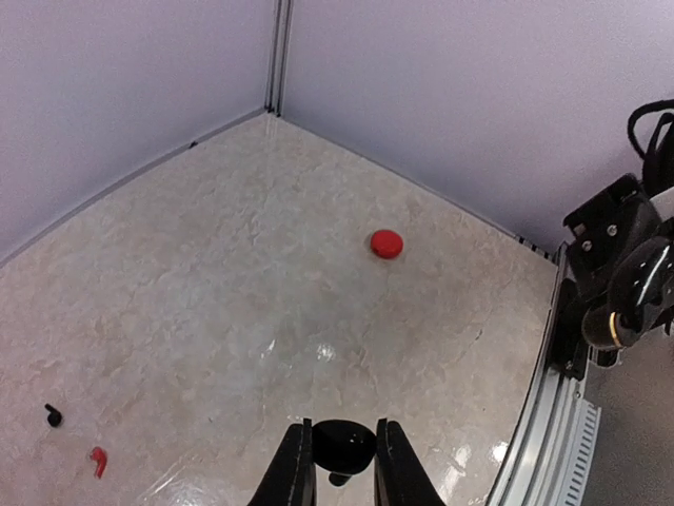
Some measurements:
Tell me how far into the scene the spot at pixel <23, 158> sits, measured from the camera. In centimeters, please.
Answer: It's about 39.9 cm away.
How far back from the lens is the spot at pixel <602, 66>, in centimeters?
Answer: Depth: 44.3 cm.
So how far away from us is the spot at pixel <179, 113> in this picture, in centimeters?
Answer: It's roughly 63.8 cm from the lens.
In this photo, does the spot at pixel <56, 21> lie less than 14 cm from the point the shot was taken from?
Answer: No.
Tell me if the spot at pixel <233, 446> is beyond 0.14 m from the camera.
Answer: Yes.
